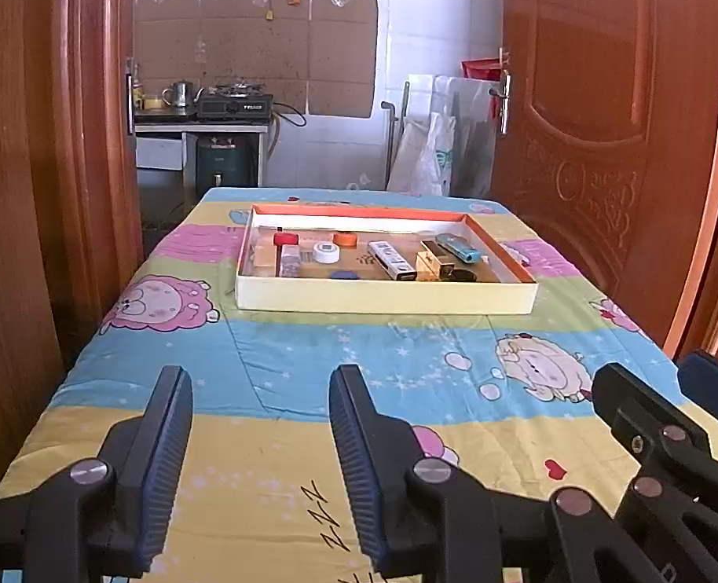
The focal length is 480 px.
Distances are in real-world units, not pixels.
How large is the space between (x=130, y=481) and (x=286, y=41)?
241.8cm

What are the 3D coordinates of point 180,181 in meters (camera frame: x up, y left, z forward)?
(0.481, 0.772, 1.960)

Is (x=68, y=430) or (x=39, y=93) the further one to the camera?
(x=39, y=93)

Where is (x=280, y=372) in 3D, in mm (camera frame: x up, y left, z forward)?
(-61, 57, 351)

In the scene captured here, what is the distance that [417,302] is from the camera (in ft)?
1.483

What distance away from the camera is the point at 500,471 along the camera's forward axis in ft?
0.922

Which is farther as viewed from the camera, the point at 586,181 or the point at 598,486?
the point at 586,181

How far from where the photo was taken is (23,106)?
24.8 centimetres

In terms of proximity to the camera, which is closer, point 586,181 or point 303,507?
point 303,507

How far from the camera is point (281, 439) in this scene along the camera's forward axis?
0.941 feet

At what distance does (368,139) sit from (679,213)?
6.128 ft

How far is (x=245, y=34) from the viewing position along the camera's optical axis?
6.822 ft

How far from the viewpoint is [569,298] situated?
20.49 inches

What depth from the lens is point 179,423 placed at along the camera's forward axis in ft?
0.327

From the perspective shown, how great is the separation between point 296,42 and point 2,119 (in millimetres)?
2204

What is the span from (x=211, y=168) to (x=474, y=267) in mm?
1664

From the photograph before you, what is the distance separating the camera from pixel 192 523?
0.218m
